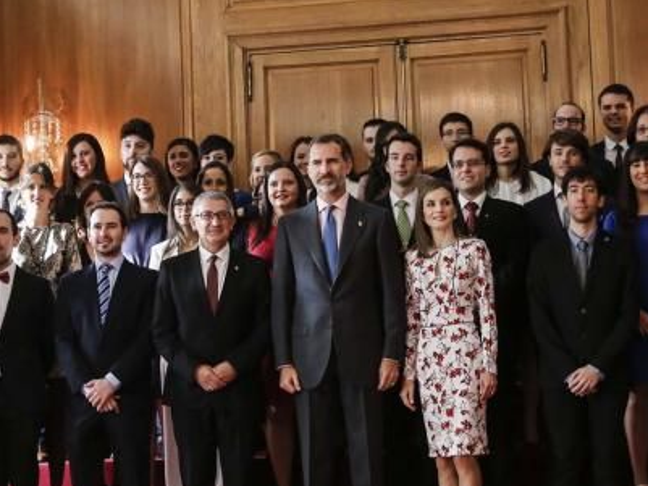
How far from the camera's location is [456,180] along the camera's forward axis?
21.8ft

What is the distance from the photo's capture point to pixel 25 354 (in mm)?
6539

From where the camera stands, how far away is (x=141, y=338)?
254 inches

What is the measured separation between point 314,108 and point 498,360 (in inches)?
129

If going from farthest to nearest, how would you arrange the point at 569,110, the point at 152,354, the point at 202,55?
the point at 202,55
the point at 569,110
the point at 152,354

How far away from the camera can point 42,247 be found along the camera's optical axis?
7379 millimetres

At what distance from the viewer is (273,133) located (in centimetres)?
939

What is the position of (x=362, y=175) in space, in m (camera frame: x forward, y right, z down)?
(7.57, 0.19, -0.33)

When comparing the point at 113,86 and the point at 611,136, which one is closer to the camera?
the point at 611,136

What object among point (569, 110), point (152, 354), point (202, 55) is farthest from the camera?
point (202, 55)

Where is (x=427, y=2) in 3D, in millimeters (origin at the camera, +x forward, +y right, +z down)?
(9198, 602, -1403)

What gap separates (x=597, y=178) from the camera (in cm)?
651

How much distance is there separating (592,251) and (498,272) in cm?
49

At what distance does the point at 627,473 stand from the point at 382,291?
1.55 m

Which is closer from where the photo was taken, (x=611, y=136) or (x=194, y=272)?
(x=194, y=272)

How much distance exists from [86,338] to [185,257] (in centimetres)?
52

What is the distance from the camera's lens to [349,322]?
6242 mm

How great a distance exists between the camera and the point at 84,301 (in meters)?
6.53

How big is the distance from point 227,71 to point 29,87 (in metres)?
1.23

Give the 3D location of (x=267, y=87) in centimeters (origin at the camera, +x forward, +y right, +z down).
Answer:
(940, -34, -92)

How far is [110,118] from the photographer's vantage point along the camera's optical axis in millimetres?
9499

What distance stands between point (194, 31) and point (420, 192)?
343cm
